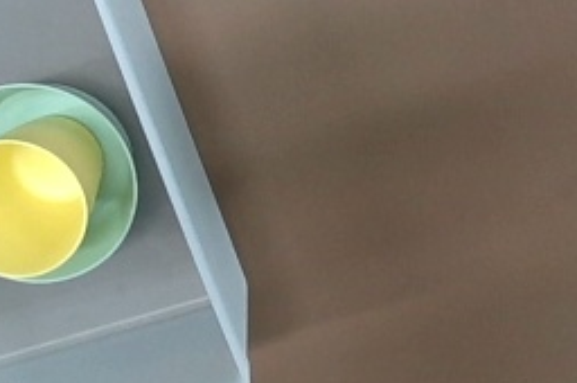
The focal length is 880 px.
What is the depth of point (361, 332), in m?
0.580
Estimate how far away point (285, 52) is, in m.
0.529
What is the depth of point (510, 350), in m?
0.583
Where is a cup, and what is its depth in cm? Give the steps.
Pixel: (16, 208)
Edges: (0, 139), (56, 270)
Size in the image = sqrt((56 - 0)^2 + (270 - 139)^2) = 142 px
Real size ≈ 7.6 cm
Depth = focal length * real size / size in the image = 880 * 7.6 / 142 = 47.1 cm
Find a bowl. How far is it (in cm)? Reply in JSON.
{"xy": [120, 183], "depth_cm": 52.9}
